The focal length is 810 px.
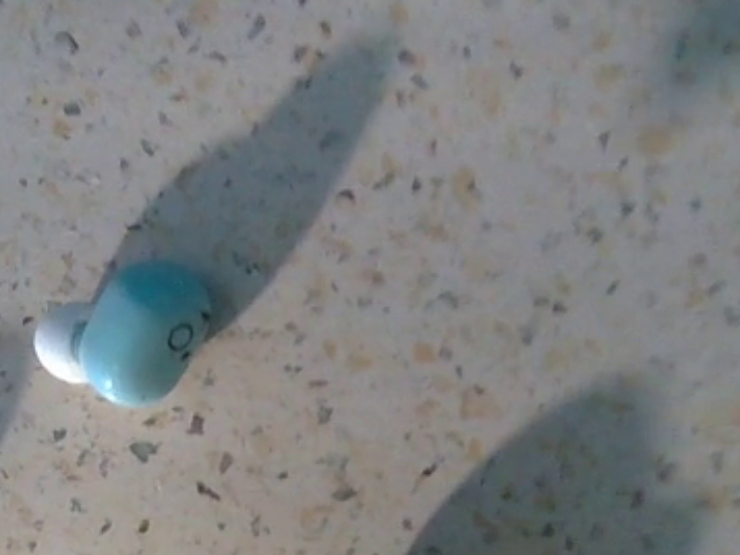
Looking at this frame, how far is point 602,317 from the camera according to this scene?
11.0 cm

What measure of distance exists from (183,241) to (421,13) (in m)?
0.05

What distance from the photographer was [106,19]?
12.5cm

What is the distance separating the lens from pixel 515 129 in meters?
0.11

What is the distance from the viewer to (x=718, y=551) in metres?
0.11

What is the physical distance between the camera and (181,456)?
0.391 feet

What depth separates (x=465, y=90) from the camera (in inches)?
4.52

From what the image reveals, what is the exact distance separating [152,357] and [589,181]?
0.06m

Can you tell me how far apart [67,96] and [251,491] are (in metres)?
0.07

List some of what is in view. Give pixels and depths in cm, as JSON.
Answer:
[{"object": "blue earbud", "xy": [131, 332], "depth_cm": 10.6}, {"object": "table", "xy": [535, 255], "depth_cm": 11.2}]

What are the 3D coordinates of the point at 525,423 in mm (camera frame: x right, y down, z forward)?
(21, 20, 111)

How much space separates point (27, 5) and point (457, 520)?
10.3cm

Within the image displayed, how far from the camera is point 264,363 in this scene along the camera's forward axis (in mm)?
118

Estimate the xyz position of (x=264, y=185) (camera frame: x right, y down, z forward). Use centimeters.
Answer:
(-1.6, -1.3, 11.9)

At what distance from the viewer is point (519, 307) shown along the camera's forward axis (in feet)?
0.37
